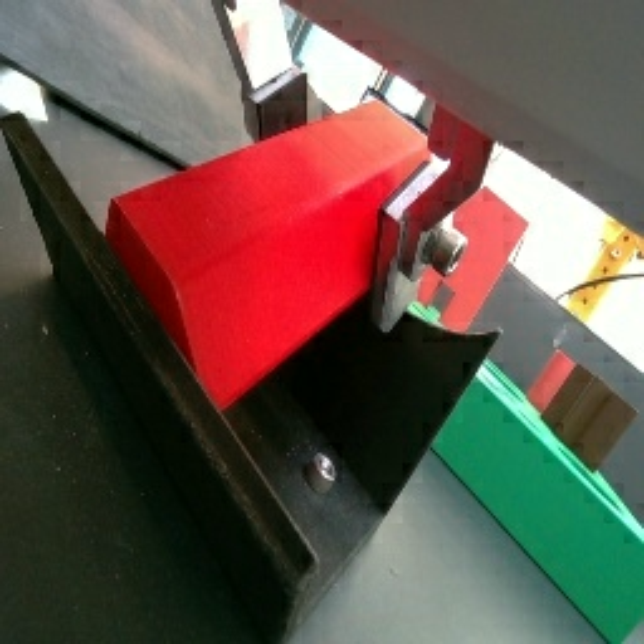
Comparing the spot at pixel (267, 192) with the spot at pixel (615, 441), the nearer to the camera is the spot at pixel (267, 192).
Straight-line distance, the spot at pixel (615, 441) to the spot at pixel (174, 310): 362 millimetres.
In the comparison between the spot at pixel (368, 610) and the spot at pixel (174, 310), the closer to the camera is the spot at pixel (174, 310).
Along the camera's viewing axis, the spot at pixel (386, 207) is 113 millimetres out.
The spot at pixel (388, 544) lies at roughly 156 millimetres from the camera.
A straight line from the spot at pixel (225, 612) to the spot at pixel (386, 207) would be 89 millimetres long.
